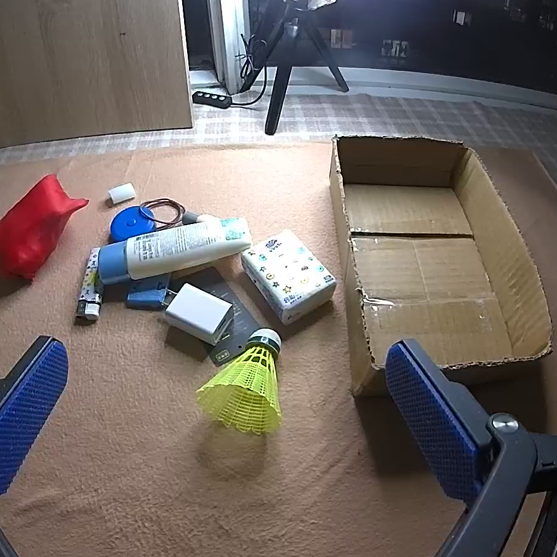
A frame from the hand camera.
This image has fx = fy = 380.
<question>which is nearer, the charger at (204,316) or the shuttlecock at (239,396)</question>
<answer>The shuttlecock is nearer the lens.</answer>
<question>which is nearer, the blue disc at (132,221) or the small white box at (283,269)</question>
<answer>The small white box is nearer the lens.</answer>
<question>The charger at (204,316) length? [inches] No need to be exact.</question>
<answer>It's about 2 in long.</answer>
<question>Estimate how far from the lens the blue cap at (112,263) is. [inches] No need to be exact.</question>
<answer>13 in or so.</answer>
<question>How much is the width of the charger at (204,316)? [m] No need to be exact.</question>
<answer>Close to 0.04 m.</answer>
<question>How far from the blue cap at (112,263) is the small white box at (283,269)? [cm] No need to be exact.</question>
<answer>My estimate is 15 cm.</answer>
